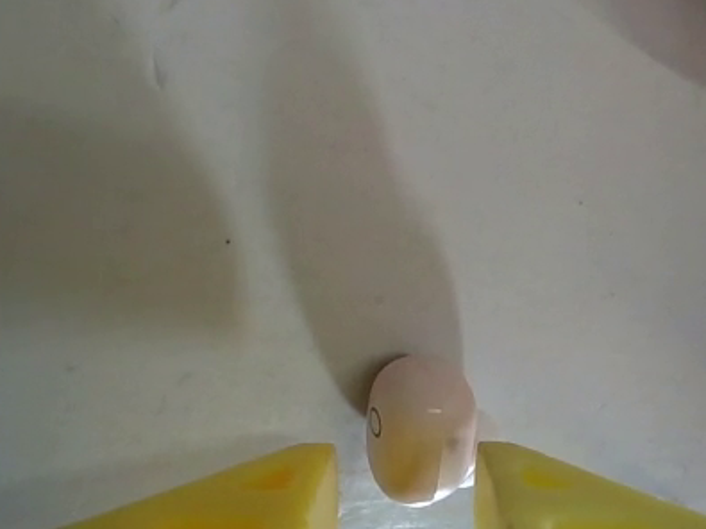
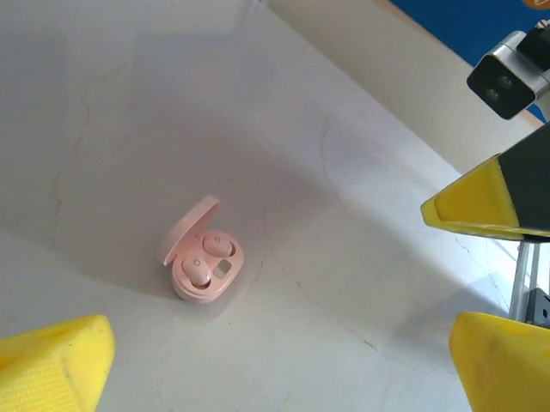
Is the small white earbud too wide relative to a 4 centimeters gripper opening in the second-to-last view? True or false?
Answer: False.
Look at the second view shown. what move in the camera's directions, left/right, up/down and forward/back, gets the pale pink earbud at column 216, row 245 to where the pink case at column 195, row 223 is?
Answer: 1.3 centimeters left; 1.6 centimeters up; 1.1 centimeters back.
